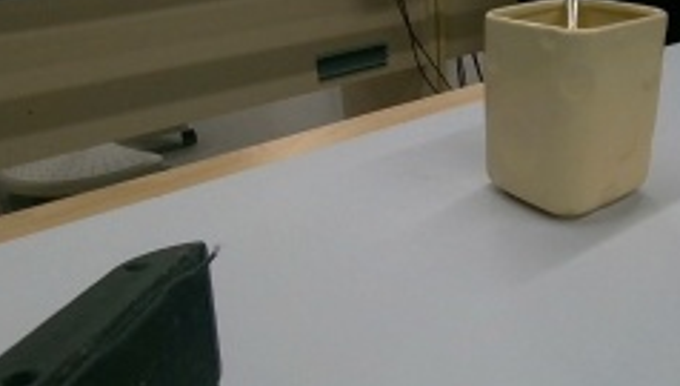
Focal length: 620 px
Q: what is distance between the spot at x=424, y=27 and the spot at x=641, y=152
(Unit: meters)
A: A string stretched from the spot at x=424, y=27 to the spot at x=641, y=152 would measure 1.437 meters.
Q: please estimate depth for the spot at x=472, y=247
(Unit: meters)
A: The camera is separated from the spot at x=472, y=247 by 0.335 meters.
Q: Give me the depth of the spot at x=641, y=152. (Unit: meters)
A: From where the picture was taken, the spot at x=641, y=152 is about 0.345 meters away.
